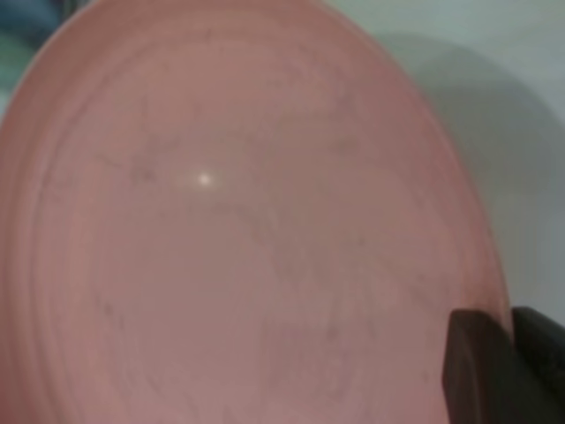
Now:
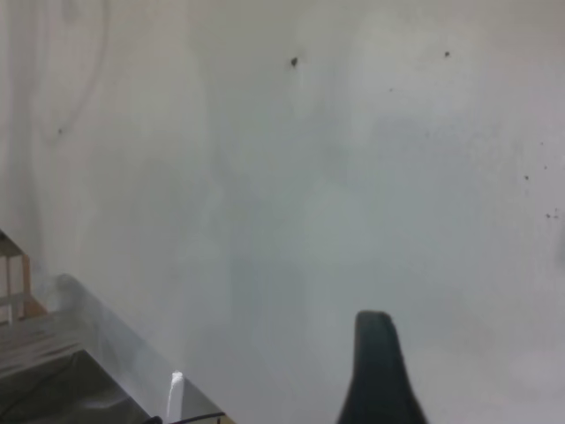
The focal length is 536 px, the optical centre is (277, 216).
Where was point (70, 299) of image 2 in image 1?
out of view
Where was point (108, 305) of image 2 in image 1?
out of view
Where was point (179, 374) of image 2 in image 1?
out of view
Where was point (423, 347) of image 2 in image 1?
out of view
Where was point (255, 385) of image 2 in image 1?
out of view
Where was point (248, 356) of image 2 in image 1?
out of view
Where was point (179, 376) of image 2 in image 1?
out of view
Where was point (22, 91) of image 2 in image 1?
out of view
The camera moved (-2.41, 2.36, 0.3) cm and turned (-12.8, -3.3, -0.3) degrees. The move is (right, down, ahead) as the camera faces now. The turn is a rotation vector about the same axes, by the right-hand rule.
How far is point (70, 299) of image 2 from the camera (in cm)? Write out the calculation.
Same point in image 1: out of view, so can't triangulate
Estimated depth ≈ 51.5 cm
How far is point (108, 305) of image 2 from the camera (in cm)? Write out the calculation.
Same point in image 1: out of view, so can't triangulate
Estimated depth ≈ 46.4 cm
